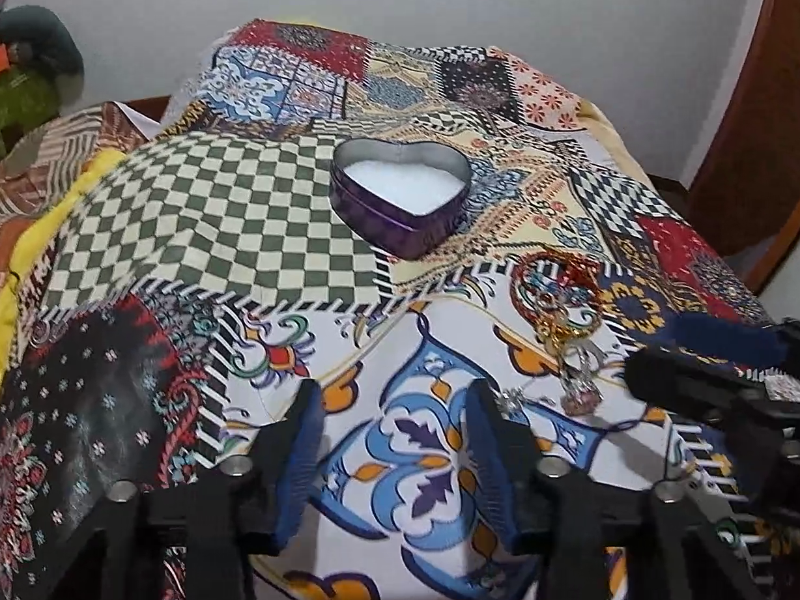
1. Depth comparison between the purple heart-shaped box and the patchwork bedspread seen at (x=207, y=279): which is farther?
The purple heart-shaped box.
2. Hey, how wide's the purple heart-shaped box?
9.0 cm.
